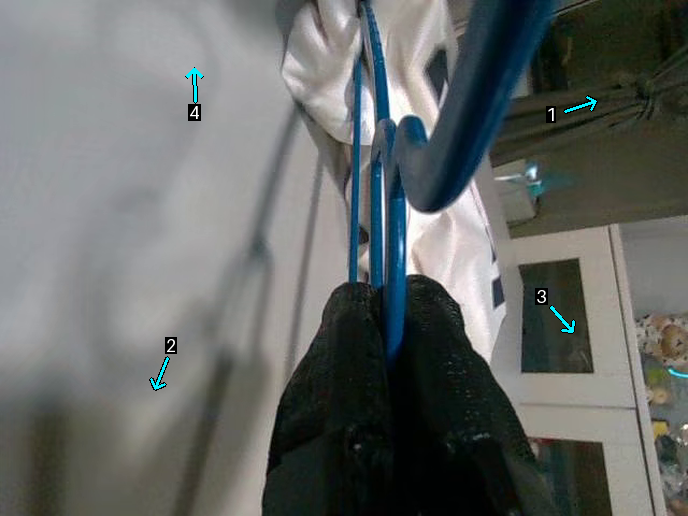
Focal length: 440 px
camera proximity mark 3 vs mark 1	mark 3
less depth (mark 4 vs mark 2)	mark 2
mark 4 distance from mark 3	95.0 centimeters
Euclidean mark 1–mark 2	136.4 centimeters
